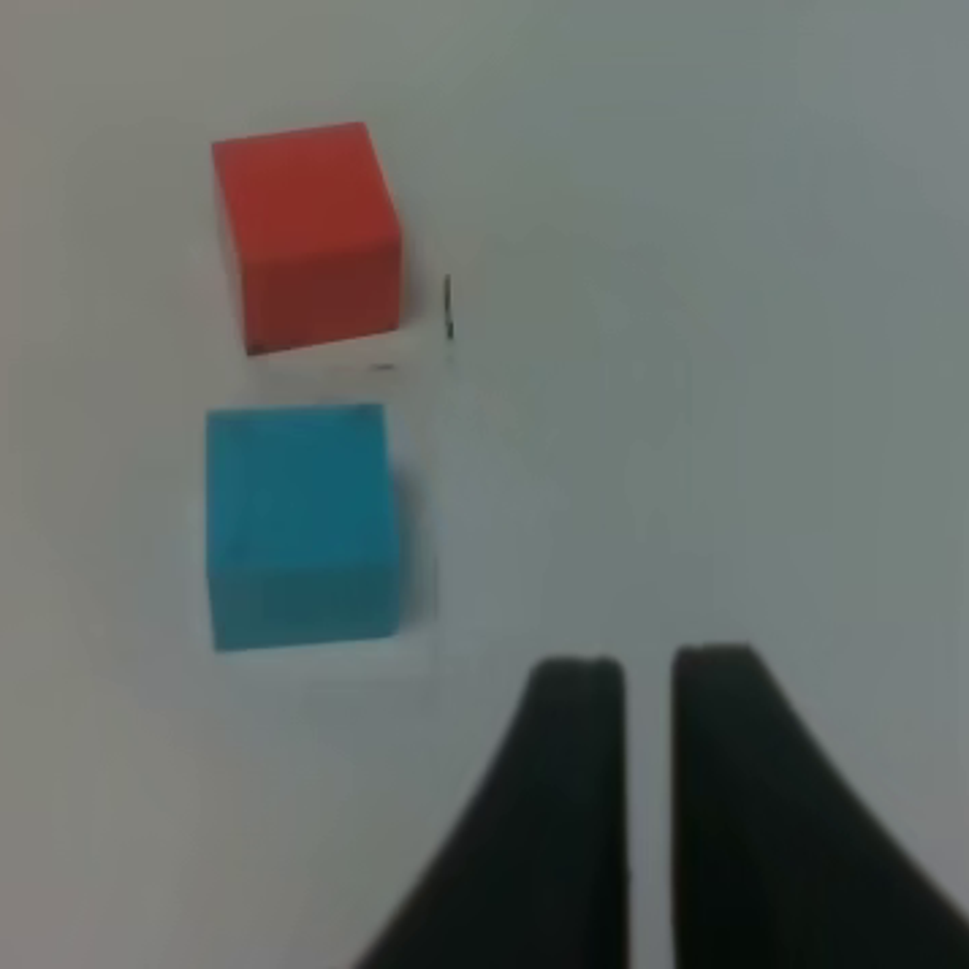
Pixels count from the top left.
Operator: Am I, at my fingertips, closer than 20 centimetres to the blue cube? Reply YES or NO.
Robot: NO
